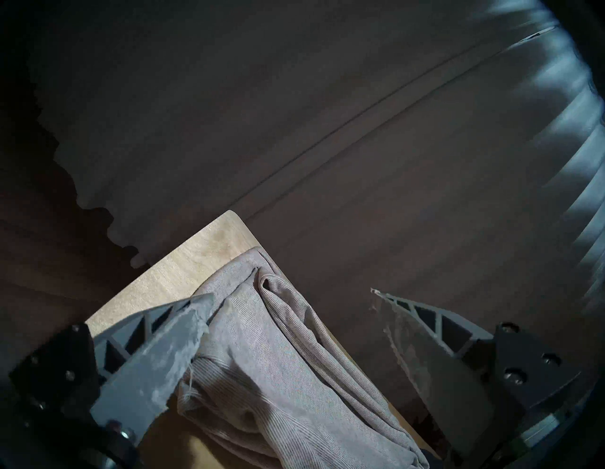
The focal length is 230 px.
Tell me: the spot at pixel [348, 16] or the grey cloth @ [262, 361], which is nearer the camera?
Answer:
The grey cloth @ [262, 361]
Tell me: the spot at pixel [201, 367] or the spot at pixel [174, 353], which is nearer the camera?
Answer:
The spot at pixel [174, 353]
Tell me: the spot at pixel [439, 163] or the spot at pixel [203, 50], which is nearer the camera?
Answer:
The spot at pixel [203, 50]
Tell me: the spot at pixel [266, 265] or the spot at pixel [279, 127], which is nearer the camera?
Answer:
The spot at pixel [266, 265]
